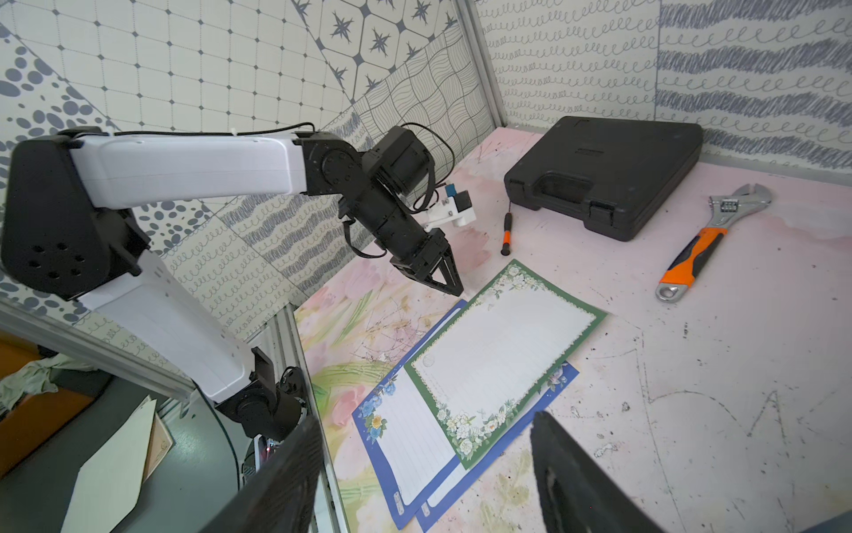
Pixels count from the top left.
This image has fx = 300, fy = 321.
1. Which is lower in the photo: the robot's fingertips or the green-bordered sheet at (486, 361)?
the robot's fingertips
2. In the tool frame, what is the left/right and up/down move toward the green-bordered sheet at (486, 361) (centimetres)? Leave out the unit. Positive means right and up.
(8.8, -21.8)
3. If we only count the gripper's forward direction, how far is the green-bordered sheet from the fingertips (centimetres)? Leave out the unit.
25.5
